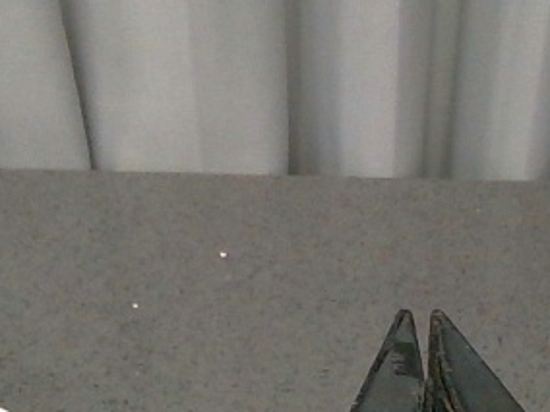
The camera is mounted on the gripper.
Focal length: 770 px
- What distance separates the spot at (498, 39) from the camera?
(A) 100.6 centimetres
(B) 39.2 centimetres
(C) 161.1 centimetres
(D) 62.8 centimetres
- D
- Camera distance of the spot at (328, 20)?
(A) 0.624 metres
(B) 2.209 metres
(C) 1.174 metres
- A
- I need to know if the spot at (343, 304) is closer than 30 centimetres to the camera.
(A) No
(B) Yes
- A
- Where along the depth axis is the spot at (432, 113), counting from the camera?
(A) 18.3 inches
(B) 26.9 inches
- B
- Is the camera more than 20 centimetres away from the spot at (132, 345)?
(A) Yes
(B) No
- A
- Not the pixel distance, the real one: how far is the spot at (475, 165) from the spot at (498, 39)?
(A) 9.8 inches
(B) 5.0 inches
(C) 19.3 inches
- B
